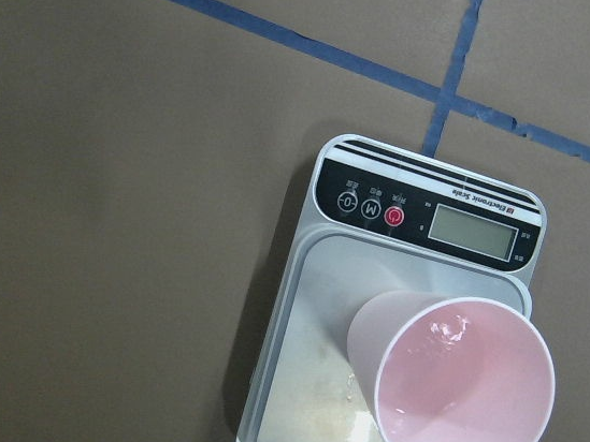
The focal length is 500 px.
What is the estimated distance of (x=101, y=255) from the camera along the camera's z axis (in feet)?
0.956

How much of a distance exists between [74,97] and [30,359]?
154 millimetres

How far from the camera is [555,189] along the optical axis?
33.0 cm

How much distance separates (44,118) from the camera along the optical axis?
28.5cm

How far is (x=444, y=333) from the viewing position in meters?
0.267

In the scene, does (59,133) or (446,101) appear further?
(446,101)

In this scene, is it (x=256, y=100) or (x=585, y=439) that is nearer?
(x=256, y=100)

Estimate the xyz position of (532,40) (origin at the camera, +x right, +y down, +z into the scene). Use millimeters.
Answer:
(153, -117, 323)

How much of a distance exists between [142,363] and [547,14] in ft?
1.102

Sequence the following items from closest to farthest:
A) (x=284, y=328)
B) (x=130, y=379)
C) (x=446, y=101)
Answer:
1. (x=284, y=328)
2. (x=130, y=379)
3. (x=446, y=101)

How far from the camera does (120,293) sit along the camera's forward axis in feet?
0.963

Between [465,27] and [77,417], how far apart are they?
33.6 centimetres

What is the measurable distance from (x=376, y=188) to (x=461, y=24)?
0.398 ft

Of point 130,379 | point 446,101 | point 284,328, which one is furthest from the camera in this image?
point 446,101

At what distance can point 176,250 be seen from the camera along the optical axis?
297 millimetres

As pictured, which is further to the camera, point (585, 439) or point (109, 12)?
point (585, 439)

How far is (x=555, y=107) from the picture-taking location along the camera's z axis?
0.328 meters

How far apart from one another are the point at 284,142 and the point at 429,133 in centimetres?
9.2

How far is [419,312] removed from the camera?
198mm

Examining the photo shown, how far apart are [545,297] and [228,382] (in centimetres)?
21.5

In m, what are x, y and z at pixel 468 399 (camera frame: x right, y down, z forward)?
(0.087, 0.090, 0.248)

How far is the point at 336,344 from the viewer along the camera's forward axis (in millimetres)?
280

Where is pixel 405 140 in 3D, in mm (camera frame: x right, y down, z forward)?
(69, -51, 314)
